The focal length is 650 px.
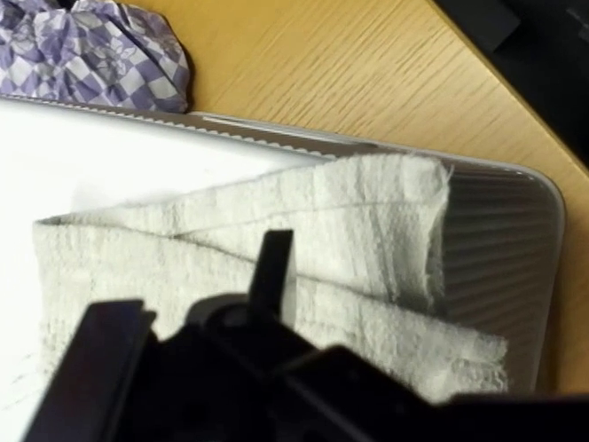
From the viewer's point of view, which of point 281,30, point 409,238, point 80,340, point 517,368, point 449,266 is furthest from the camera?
point 281,30

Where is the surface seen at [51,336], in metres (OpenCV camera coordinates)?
(-0.102, 0.048, 0.290)

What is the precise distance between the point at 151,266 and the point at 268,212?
2.36 inches

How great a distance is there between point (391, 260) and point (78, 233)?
139 mm

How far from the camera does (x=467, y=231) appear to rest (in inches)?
9.38

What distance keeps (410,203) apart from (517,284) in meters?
0.117

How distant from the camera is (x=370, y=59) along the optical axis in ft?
1.278

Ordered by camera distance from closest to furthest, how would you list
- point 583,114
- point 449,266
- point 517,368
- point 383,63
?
point 449,266 < point 517,368 < point 383,63 < point 583,114

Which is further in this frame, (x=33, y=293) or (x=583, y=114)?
(x=583, y=114)

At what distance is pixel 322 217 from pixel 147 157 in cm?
9.3

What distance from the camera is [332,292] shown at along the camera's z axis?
0.202m

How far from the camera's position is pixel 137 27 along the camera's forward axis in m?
0.471

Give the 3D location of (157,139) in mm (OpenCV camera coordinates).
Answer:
(-54, -33, 264)

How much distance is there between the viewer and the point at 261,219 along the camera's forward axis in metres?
0.225

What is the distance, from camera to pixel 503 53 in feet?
3.703

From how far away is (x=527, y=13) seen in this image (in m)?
1.104

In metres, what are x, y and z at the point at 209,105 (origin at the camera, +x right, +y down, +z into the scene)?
(-0.060, -0.083, 0.468)

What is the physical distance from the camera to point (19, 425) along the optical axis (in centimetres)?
32.1

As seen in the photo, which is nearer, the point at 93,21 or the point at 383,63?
the point at 383,63

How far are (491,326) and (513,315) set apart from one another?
22mm

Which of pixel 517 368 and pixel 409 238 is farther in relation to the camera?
pixel 517 368

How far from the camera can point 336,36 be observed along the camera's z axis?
0.404 meters

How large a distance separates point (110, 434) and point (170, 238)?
0.534 ft
